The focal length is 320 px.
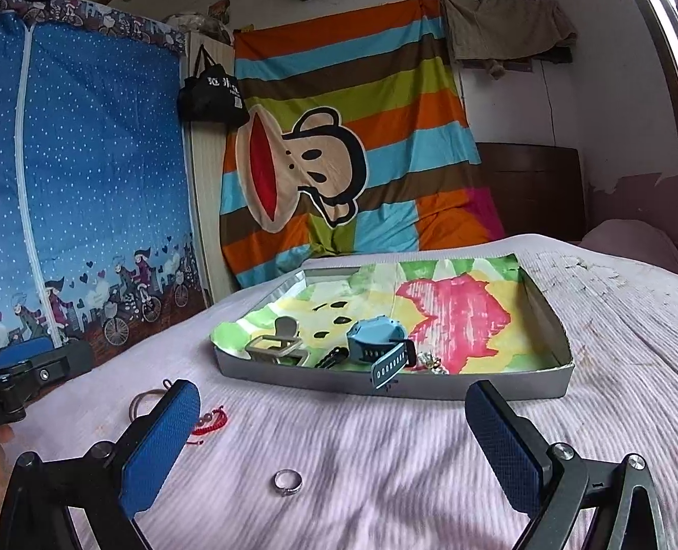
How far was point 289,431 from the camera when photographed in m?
0.222

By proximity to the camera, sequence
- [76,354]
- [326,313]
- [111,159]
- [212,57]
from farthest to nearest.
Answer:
[212,57]
[111,159]
[326,313]
[76,354]

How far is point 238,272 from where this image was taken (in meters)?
1.492

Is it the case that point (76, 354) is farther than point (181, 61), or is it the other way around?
point (181, 61)

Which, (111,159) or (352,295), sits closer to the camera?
(352,295)

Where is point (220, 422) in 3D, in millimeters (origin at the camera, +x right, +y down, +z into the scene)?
(-99, 123, 230)

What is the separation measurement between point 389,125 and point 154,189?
1.147 meters

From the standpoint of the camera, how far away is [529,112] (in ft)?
4.365

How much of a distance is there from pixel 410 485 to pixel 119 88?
130.7cm

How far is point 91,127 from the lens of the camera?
0.687 m

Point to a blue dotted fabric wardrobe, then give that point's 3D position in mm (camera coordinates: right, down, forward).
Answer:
[87, 163], at (-775, -363, 700)

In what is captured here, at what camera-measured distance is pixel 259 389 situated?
10.89 inches

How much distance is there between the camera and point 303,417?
0.771 feet

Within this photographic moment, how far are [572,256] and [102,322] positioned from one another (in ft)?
3.861

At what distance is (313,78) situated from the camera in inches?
59.40

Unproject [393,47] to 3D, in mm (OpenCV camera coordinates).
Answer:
(315, -1294, 1424)

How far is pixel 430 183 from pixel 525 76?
3.122 ft

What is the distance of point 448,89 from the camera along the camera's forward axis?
138.4 cm
